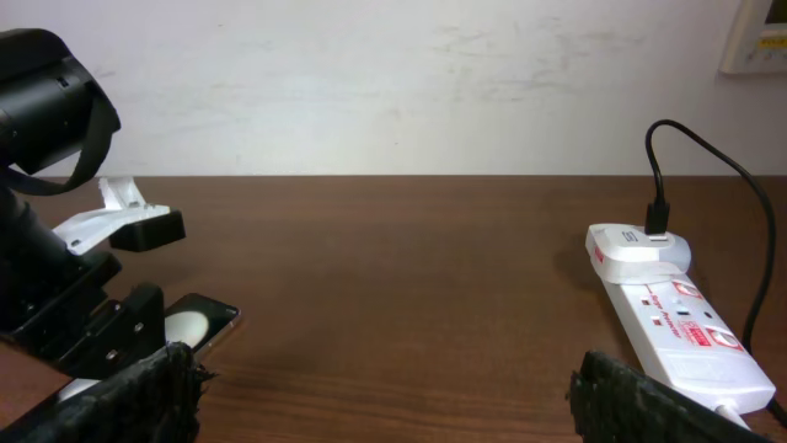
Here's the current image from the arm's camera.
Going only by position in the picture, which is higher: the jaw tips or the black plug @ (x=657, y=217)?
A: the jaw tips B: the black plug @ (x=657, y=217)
B
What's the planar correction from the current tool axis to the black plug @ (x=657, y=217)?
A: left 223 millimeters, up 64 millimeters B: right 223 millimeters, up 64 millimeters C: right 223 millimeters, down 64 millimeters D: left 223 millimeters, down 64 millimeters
C
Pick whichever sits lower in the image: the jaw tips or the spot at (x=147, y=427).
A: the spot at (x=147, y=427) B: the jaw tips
A
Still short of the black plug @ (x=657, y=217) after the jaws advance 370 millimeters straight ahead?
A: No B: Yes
A
